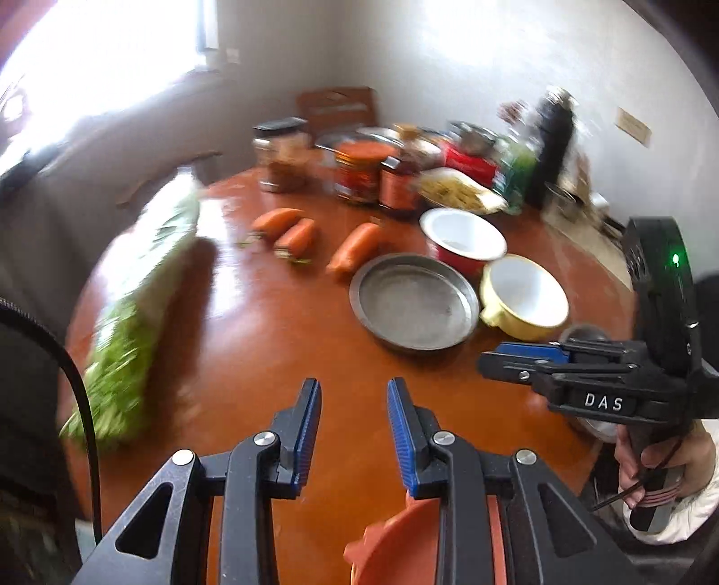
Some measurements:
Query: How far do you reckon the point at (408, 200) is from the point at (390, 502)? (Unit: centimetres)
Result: Straight line: 39.3 centimetres.
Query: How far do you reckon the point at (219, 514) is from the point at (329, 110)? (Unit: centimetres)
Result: Straight line: 139.3 centimetres.
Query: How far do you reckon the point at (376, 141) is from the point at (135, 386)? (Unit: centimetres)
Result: Straight line: 65.6 centimetres.
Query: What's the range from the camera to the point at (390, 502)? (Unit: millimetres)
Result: Looks like 181 millimetres.
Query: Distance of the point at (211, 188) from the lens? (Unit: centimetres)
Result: Maybe 54.1 centimetres.
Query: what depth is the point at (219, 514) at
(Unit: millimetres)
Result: Around 164 millimetres.
